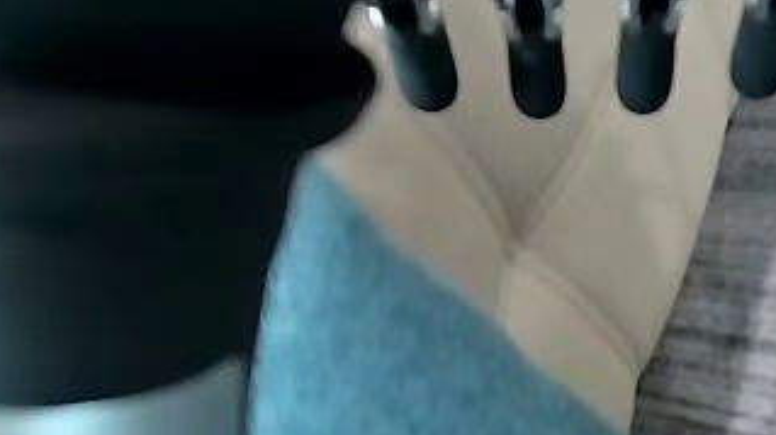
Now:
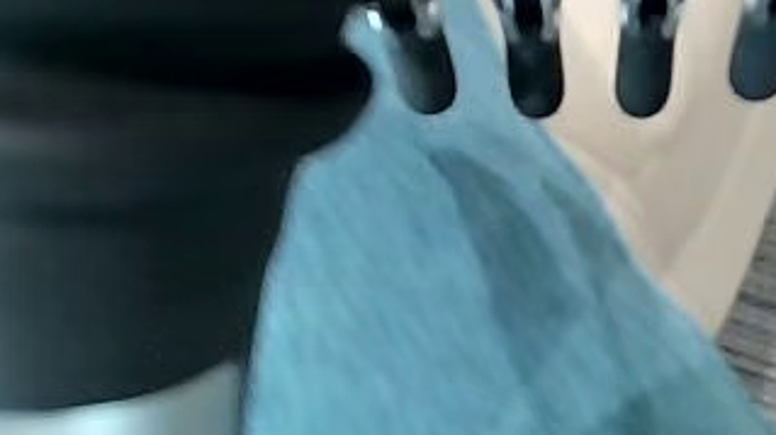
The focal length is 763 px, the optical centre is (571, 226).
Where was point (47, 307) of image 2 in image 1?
on the gripper
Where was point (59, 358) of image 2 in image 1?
on the gripper
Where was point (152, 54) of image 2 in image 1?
on the gripper
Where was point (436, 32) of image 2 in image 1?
on the gripper
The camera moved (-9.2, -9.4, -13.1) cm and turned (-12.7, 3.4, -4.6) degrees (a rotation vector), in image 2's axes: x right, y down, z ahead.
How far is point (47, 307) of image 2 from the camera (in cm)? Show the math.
Same point in image 1: it moves with the camera, so can't triangulate
Depth: about 5.5 cm
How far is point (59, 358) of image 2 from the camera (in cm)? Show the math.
Same point in image 1: it moves with the camera, so can't triangulate
Depth: about 5.6 cm
